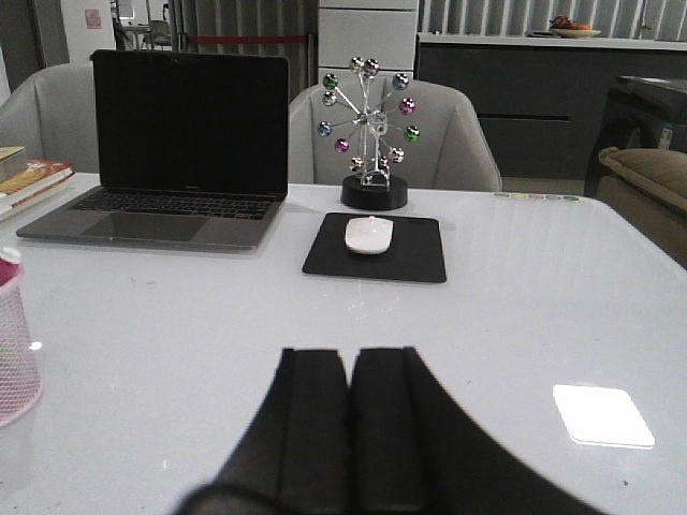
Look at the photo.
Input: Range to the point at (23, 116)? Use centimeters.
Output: 116.9
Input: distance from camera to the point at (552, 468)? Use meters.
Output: 0.350
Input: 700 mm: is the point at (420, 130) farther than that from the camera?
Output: yes
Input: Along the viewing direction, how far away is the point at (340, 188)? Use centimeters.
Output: 91.8
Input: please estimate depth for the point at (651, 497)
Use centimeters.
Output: 33.0
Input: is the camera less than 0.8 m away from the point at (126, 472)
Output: yes
